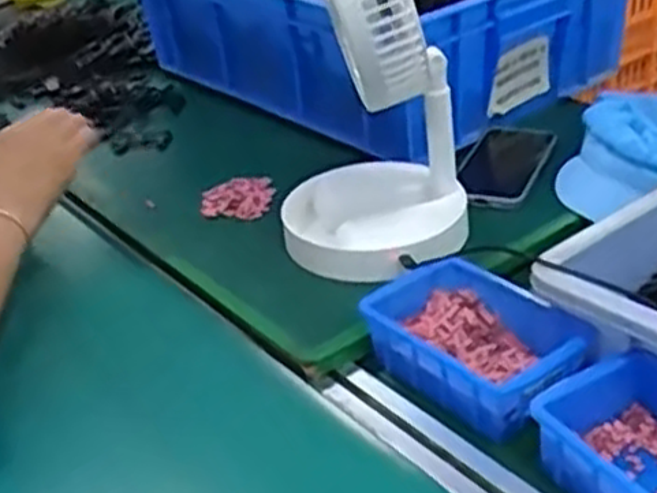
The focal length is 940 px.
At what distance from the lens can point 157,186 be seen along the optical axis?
0.969 meters

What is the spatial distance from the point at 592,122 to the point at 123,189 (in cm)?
46.6

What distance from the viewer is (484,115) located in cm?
92.4

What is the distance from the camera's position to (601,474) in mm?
540

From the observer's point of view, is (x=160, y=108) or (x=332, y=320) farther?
(x=160, y=108)

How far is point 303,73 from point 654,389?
53.2cm

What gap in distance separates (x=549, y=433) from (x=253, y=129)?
55.0 centimetres

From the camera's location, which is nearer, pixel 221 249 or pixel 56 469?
pixel 56 469

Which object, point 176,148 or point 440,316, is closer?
point 440,316

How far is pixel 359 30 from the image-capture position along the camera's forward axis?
0.647m

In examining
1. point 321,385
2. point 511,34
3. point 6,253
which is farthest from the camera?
point 511,34

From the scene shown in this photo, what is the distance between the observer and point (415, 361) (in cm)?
66.5

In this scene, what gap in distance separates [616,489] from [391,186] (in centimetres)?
37.7

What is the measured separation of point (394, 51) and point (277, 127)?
0.378 m

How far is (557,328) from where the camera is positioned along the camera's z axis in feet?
2.212

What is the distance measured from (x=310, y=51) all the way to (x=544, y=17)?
0.232m

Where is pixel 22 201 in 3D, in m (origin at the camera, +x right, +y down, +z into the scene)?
(-0.265, -0.039, 0.816)

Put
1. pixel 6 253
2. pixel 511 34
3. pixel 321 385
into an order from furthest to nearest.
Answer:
pixel 511 34 > pixel 6 253 > pixel 321 385

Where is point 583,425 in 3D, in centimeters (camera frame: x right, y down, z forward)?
(16.4, 11.5, 60.3)

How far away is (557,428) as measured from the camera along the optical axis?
1.847ft

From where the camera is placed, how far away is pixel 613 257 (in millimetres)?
685

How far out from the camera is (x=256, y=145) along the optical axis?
978 millimetres

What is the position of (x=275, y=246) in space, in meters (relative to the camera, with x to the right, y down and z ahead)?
(-0.046, 0.000, 0.818)
